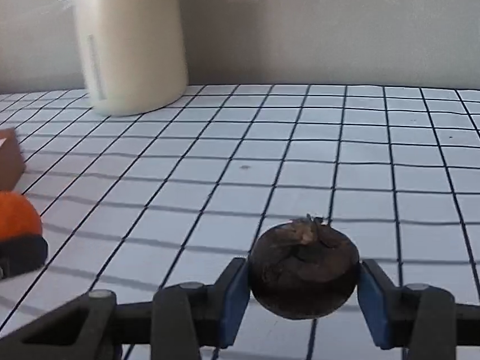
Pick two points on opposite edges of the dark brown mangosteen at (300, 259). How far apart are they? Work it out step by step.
Physical size ≈ 3.5 cm
Opposite edges: (288, 221), (319, 317)
Apparent size = √((319 - 288)² + (317 - 221)²) = 101 px
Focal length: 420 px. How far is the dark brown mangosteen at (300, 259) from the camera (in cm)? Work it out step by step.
Distance from the camera = focal length · physical size / apparent size = 420 · 3.5 / 101 = 14.6 cm
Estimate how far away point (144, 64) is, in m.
0.46
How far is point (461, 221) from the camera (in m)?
0.29
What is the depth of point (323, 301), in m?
0.13
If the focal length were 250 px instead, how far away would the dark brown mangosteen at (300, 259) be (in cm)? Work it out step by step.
Distance from the camera = focal length · physical size / apparent size = 250 · 3.5 / 101 = 8.7 cm
